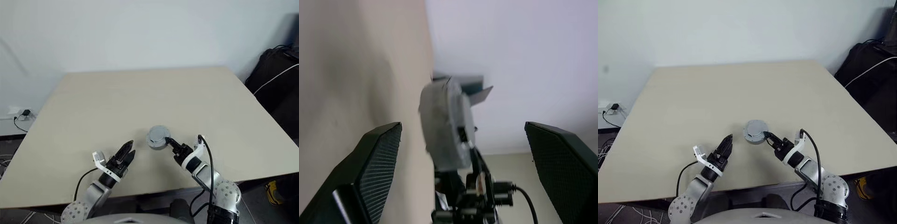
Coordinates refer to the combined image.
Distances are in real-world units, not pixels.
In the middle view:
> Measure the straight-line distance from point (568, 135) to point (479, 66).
0.761 meters.
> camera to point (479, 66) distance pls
0.800 meters.
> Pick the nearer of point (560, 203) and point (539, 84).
Point (560, 203).
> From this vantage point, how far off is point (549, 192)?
0.081 meters.
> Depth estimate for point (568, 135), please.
0.073 meters.
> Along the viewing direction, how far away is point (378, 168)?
0.069 meters.
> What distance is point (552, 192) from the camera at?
0.078 meters.
